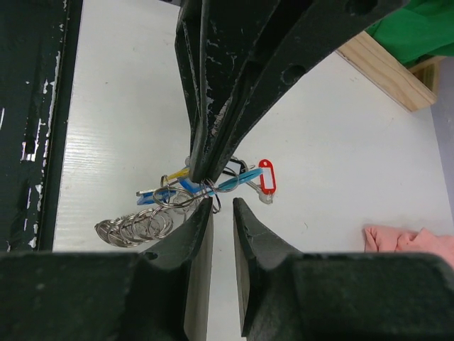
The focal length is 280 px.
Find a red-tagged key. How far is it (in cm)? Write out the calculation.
Position in the image: (267, 177)
Opposite edges: (264, 159), (269, 194)
Apparent size = √((269 − 264)² + (194 − 159)²) = 35 px
Physical size ≈ 4.9 cm
Distance = focal length × physical size / apparent size = 280 × 4.9 / 35 = 39.2 cm
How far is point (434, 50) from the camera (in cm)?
47.0
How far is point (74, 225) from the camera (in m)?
0.266
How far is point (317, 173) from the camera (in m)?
0.419
